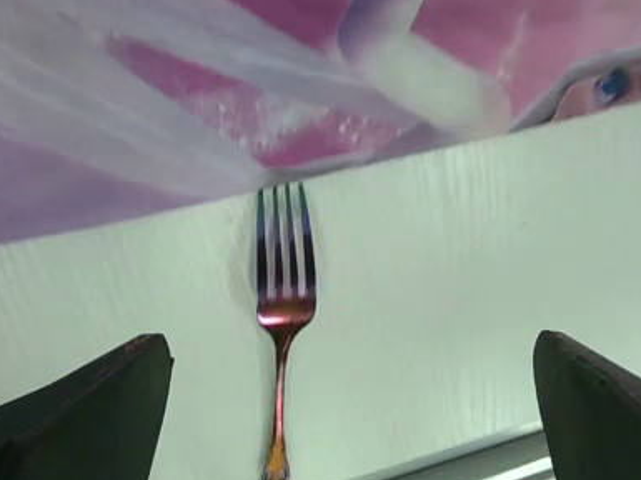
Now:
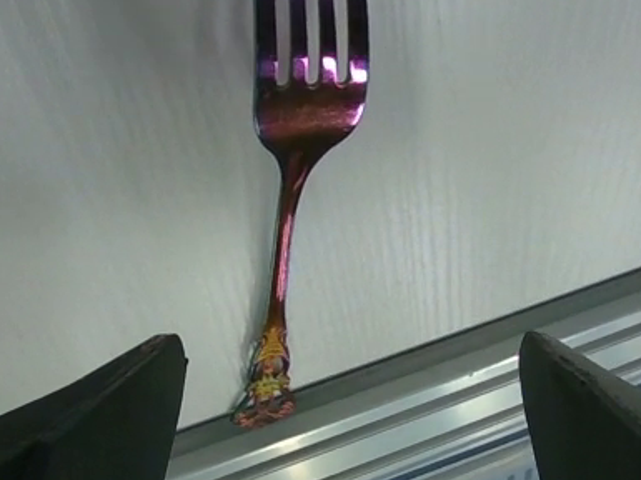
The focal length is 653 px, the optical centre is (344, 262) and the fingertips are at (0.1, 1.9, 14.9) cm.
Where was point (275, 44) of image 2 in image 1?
[267, 275]
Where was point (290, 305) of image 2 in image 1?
[287, 431]
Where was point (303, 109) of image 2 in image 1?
[282, 310]
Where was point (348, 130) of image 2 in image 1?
[309, 320]
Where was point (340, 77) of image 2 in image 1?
[300, 293]
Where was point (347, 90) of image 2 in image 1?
[304, 300]
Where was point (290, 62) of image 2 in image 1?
[275, 285]
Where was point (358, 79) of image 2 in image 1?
[310, 295]
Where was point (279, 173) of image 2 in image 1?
[273, 344]
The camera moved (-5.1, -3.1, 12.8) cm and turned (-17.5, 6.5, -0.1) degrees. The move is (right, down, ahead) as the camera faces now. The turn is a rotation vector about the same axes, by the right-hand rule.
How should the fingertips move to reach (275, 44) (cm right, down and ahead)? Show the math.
Match in image 1: (267, 275)
Lens distortion: small
Without the rotation = (267, 275) rotated by (17.5, -6.5, 0.1) degrees = (185, 68)
Shift in x = 185 − 275 = -90 px
Pixels from centre = 185 − 344 = -159 px
Depth = (focal length × move right − pixels from centre × move ahead) ÷ shift = (653 × (-5.1) − (-159) × 12.8) ÷ (-90) = (-3330.3 − (-2035.2)) ÷ (-90) = -1295.1 ÷ (-90) = 14.4 cm
Right of the camera = (x − centre x) × depth ÷ focal length = (275 − 344) × 14.4 ÷ 653 = -1.5 cm
Down from the camera = (y − centre y) × depth ÷ focal length = (44 − 262) × 14.4 ÷ 653 = -4.8 cm
Offset = (right, down, depth) − fingertips = (-1.5, -4.8, 14.4) − (0.1, 1.9, 14.9) = (-1.6, -6.7, -0.5) cm
Between the fingers? no
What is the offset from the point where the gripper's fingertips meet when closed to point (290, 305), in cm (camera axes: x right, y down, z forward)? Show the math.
Match in image 1: (287, 431)
Lens distortion: small
Without the rotation = (287, 431) rotated by (17.5, -6.5, 0.1) degrees = (214, 229)
Shift in x = 214 − 290 = -76 px
Pixels from centre = 214 − 344 = -130 px
Depth = (focal length × move right − pixels from centre × move ahead) ÷ shift = (653 × (-5.1) − (-130) × 12.8) ÷ (-76) = (-3330.3 − (-1664)) ÷ (-76) = -1666.3 ÷ (-76) = 21.9 cm
Right of the camera = (x − centre x) × depth ÷ focal length = (290 − 344) × 21.9 ÷ 653 = -1.8 cm
Down from the camera = (y − centre y) × depth ÷ focal length = (305 − 262) × 21.9 ÷ 653 = 1.4 cm
Offset = (right, down, depth) − fingertips = (-1.8, 1.4, 21.9) − (0.1, 1.9, 14.9) = (-1.9, -0.5, 7.0) cm
Between the fingers? no
